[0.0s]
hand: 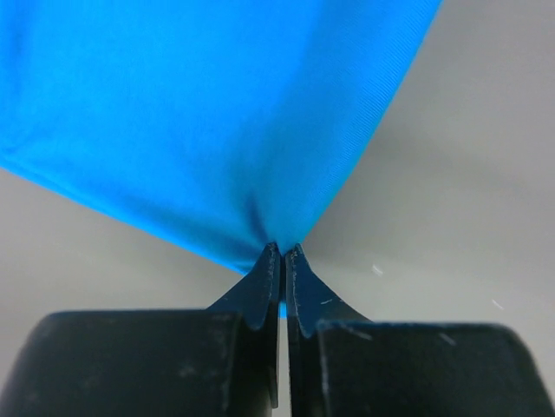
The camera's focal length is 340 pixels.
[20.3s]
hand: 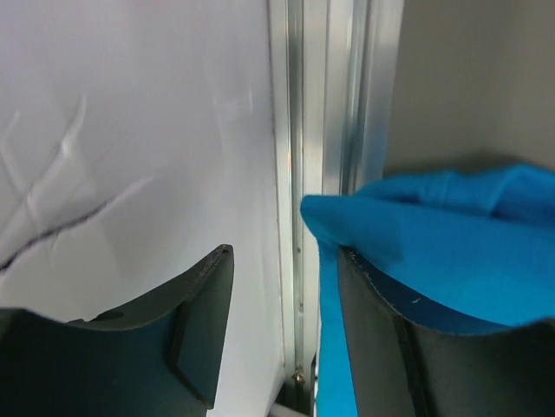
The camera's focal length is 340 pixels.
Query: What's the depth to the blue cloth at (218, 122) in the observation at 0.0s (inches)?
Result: 5.4
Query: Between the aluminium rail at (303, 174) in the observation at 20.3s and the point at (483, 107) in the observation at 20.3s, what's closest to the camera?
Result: point at (483, 107) in the observation at 20.3s
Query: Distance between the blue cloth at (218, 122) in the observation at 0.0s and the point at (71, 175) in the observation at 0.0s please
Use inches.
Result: 3.1
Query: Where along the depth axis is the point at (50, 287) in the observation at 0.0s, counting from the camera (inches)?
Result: 7.9
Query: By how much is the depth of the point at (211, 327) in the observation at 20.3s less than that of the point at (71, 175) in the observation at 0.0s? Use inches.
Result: 2.0
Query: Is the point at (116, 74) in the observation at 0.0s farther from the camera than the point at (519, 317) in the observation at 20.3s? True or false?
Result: true
